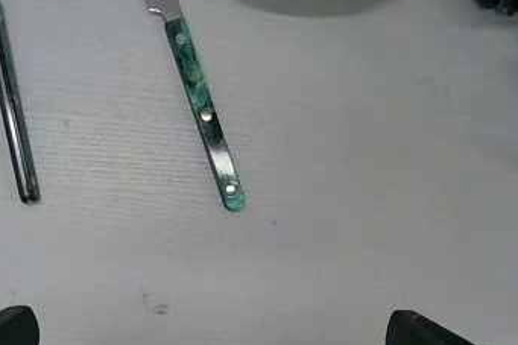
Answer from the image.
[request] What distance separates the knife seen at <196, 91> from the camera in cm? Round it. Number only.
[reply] 34
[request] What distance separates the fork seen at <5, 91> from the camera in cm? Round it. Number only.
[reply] 32
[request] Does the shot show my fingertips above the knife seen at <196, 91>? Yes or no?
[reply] No
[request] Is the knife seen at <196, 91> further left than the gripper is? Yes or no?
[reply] Yes
